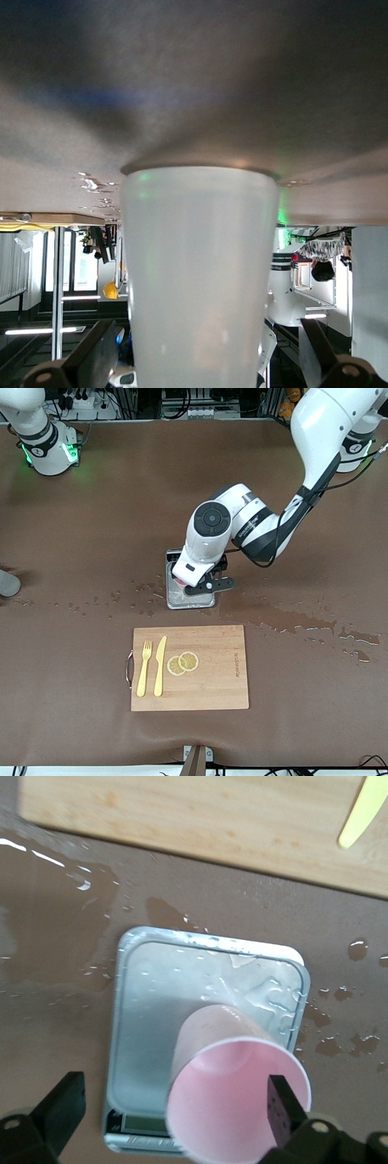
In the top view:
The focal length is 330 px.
Query: Is the translucent whitish squeeze bottle at pixel (198, 279) within a radius of 10 cm around the gripper fingertips?
Result: yes
